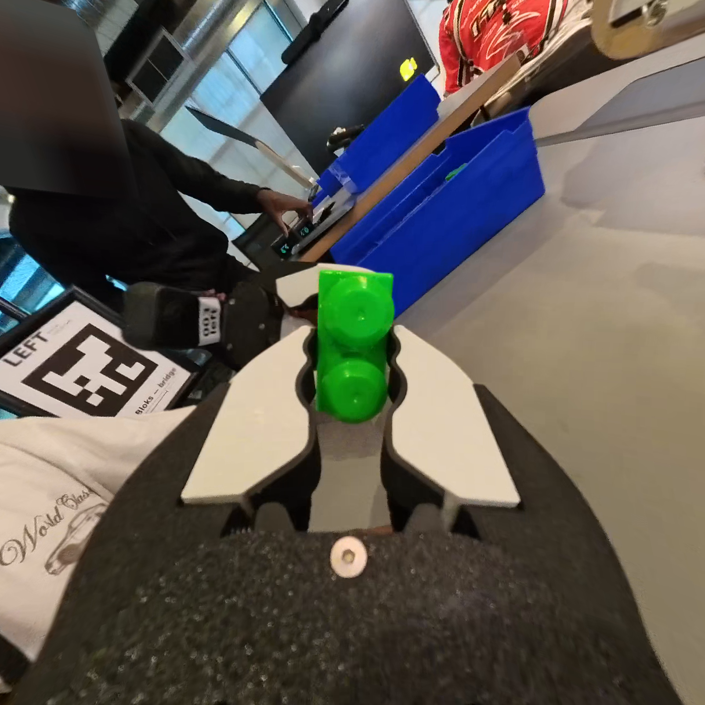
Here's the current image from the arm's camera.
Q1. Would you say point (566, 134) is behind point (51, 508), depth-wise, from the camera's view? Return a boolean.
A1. true

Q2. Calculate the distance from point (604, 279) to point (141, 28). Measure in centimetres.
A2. 472.9 cm

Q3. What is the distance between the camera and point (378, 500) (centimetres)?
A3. 25.2 cm

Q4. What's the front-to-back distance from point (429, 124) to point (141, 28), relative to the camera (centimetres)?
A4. 217.6 cm

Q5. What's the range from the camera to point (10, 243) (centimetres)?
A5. 311.7 cm

